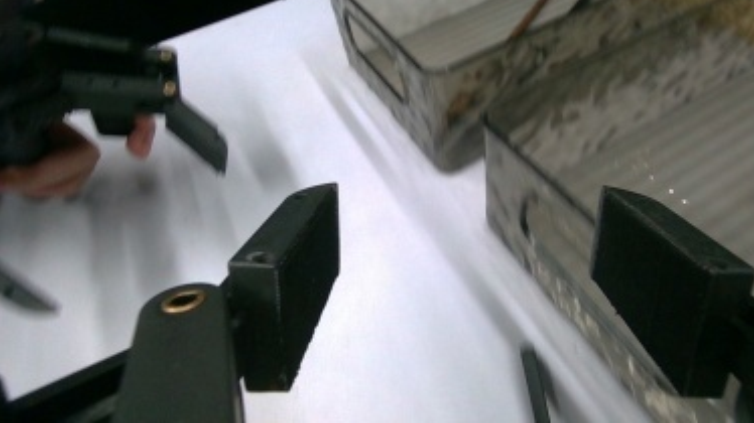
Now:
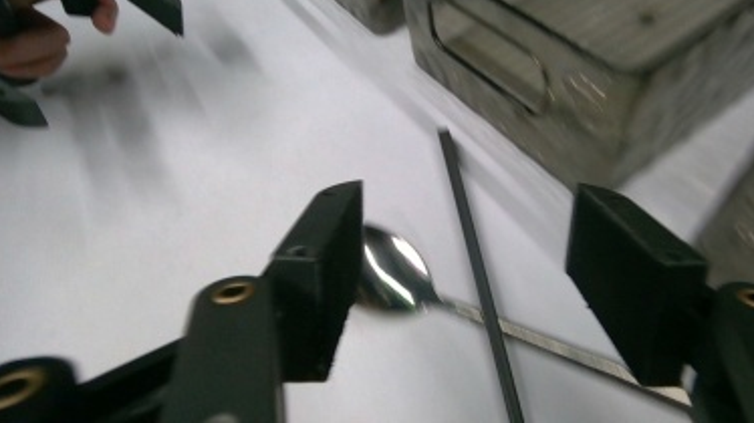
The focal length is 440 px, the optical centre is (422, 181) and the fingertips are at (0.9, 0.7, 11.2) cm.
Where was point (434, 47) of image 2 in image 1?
[520, 233]
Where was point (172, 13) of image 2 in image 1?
[217, 154]
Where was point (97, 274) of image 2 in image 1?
out of view
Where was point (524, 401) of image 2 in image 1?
out of view
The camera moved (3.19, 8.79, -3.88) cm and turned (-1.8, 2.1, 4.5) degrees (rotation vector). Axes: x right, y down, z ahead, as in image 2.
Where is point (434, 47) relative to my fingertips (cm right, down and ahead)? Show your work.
Same point in image 1: (520, 233)
Lens distortion: small
With the camera's turn undone = (520, 233) rotated by (1.8, -2.1, -4.5) degrees = (506, 212)
Shift in y = 212 − 47 = 165 px
Pixels from centre = 212 − 181 = 31 px
Depth = (focal length × move down − pixels from centre × move ahead) ÷ shift = (440 × 8.79 − 31 × (-3.88)) ÷ 165 = (3867.6 − (-120.28)) ÷ 165 = 3987.88 ÷ 165 = 24.2 cm
Right of the camera = (x − centre x) × depth ÷ focal length = (434 − 422) × 24.2 ÷ 440 = 0.7 cm
Down from the camera = (y − centre y) × depth ÷ focal length = (47 − 181) × 24.2 ÷ 440 = -7.4 cm
Offset = (right, down, depth) − fingertips = (0.7, -7.4, 24.2) − (0.9, 0.7, 11.2) = (-0.2, -8.1, 13.0) cm
Between the fingers? no
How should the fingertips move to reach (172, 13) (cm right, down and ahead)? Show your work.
Same point in image 1: (217, 154)
Lens distortion: small
With the camera's turn undone = (217, 154) rotated by (1.8, -2.1, -4.5) degrees = (195, 157)
Shift in y = 157 − 13 = 144 px
Pixels from centre = 157 − 181 = -24 px
Depth = (focal length × move down − pixels from centre × move ahead) ÷ shift = (440 × 8.79 − (-24) × (-3.88)) ÷ 144 = (3867.6 − 93.12) ÷ 144 = 3774.48 ÷ 144 = 26.2 cm
Right of the camera ≈ -15.1 cm
Down from the camera ≈ -10.1 cm
Offset = (right, down, depth) − fingertips = (-15.1, -10.1, 26.2) − (0.9, 0.7, 11.2) = (-16.0, -10.8, 15.0) cm
Between the fingers? no
